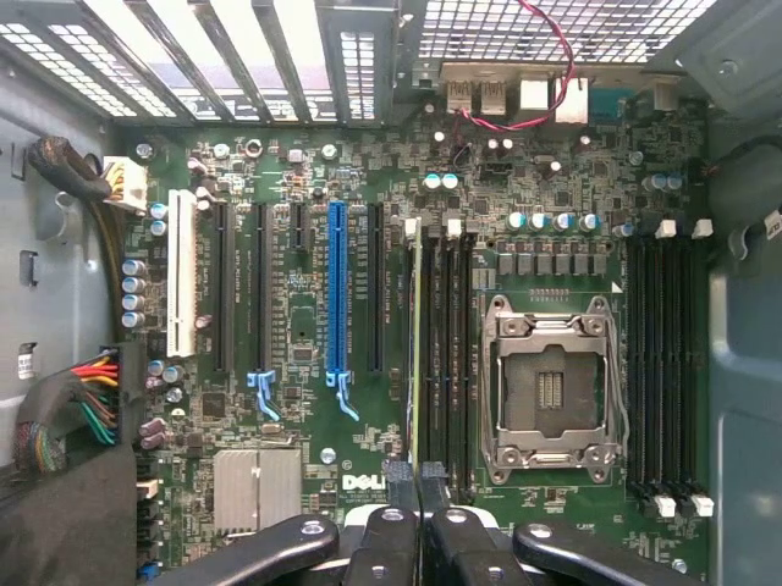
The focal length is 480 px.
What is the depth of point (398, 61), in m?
0.228
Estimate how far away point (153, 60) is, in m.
0.192
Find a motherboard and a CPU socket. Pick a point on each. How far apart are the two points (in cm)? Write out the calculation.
Motherboard: pixel (435, 287), depth ≈ 25.9 cm
CPU socket: pixel (552, 408), depth ≈ 26.2 cm
Offset across the image ≈ 9.2 cm
Depth offset = 26.2 − 25.9 = 0.3 cm
Straight-line distance = √(offset across the image² + depth offset²) = √(9.2² + 0.3²) = 9.2 cm
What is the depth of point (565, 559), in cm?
8.0
